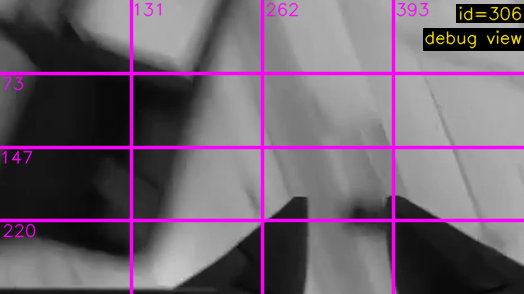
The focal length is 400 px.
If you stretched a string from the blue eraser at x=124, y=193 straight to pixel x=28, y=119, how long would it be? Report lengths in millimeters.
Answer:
About 69 millimeters
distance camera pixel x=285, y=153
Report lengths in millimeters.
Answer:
About 269 millimeters
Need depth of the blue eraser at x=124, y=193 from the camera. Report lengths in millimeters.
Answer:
About 251 millimeters
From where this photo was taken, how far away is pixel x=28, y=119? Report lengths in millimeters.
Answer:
About 250 millimeters
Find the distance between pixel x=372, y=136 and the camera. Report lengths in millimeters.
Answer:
About 272 millimeters
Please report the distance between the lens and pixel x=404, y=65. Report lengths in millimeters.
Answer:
About 279 millimeters
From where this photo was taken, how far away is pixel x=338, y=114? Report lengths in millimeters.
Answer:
About 274 millimeters
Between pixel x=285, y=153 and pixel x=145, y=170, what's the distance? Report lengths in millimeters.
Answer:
About 88 millimeters
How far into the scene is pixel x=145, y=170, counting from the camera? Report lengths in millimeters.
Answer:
About 253 millimeters
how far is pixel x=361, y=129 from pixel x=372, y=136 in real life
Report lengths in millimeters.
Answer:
About 9 millimeters
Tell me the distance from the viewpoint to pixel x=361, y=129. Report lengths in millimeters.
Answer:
About 272 millimeters
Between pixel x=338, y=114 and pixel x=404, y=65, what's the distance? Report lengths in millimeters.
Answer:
About 63 millimeters
